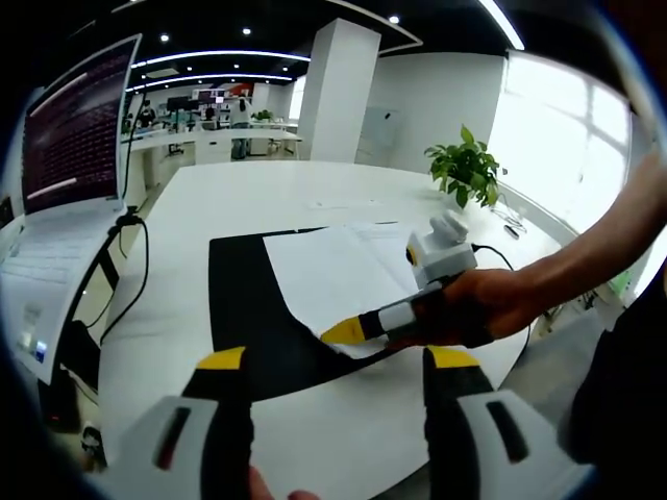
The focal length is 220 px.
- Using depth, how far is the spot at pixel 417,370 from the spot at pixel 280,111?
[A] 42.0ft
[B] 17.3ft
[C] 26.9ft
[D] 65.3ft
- C
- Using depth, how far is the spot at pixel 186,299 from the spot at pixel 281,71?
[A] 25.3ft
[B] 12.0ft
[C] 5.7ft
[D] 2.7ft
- A
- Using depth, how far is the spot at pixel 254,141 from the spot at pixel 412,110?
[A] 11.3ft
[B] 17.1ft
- A
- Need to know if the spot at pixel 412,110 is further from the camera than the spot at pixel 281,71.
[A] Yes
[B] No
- B
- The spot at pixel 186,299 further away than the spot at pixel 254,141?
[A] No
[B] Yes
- A
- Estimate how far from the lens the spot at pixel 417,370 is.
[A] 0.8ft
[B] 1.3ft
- A
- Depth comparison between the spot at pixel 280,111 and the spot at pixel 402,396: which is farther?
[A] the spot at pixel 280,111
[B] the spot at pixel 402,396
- A
